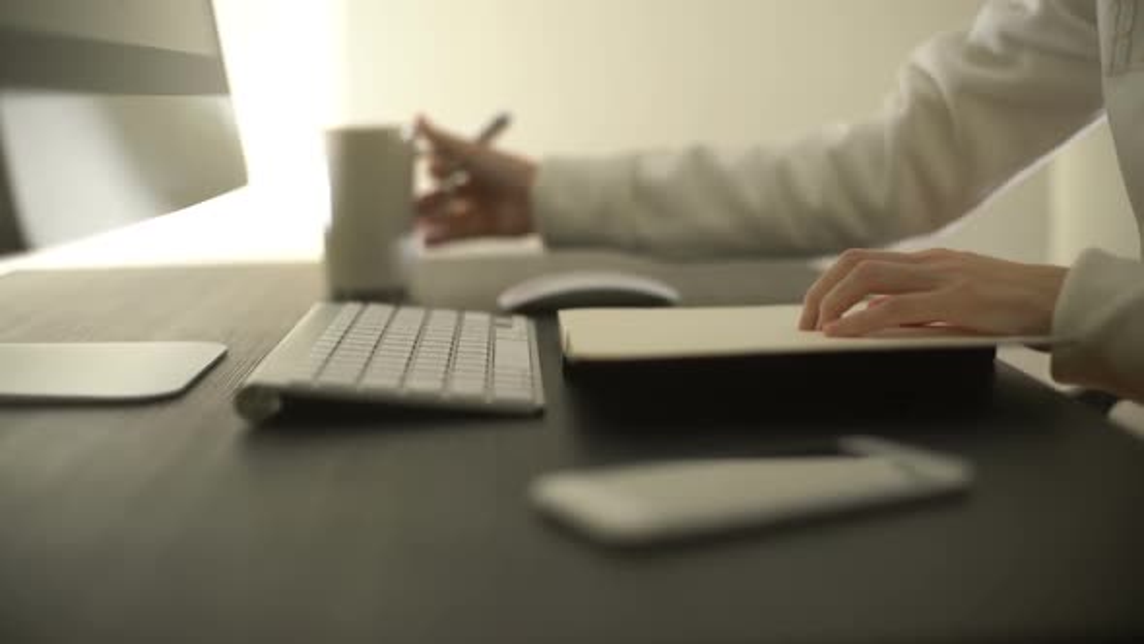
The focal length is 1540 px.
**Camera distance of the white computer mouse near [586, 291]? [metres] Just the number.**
0.878

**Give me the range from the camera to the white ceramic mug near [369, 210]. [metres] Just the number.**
0.950

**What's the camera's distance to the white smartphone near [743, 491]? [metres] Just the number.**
0.537

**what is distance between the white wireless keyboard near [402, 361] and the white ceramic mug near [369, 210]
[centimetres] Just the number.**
28.8

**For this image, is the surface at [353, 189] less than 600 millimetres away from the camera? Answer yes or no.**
No.

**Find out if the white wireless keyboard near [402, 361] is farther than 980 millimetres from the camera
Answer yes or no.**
No.

